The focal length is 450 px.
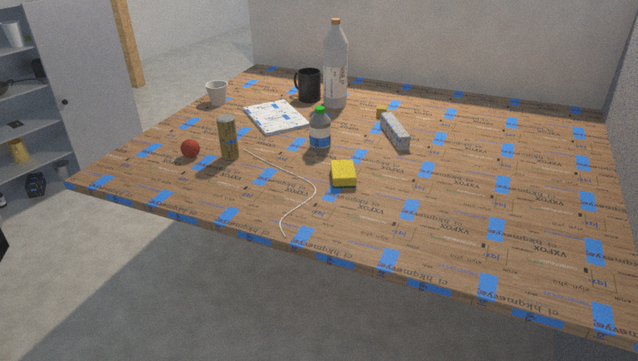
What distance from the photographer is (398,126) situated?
142.3 cm

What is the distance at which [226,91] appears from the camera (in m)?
1.678

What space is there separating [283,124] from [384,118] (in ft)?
1.117

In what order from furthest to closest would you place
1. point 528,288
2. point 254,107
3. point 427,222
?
point 254,107, point 427,222, point 528,288

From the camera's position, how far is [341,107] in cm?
166.6

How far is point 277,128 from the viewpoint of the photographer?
4.914ft

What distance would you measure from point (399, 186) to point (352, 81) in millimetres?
806

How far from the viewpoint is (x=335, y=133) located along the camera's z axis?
149.1 centimetres

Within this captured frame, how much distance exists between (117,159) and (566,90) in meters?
1.564

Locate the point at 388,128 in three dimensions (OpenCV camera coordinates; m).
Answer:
(0.226, -0.169, 1.451)

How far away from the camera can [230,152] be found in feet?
4.352

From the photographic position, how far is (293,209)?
1.133m

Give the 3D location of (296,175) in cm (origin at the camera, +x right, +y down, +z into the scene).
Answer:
(-6.3, -1.4, 126.7)

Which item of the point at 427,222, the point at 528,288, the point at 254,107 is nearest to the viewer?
the point at 528,288

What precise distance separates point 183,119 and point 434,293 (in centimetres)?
108.6

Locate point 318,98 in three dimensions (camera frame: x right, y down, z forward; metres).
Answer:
(-0.001, -0.312, 1.713)

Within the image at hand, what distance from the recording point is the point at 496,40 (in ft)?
5.391

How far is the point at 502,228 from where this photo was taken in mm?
1066

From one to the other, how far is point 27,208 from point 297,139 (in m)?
1.640

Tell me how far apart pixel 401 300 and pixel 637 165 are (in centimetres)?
93.1

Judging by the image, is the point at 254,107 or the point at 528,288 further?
the point at 254,107

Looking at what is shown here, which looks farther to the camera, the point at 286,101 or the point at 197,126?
the point at 286,101
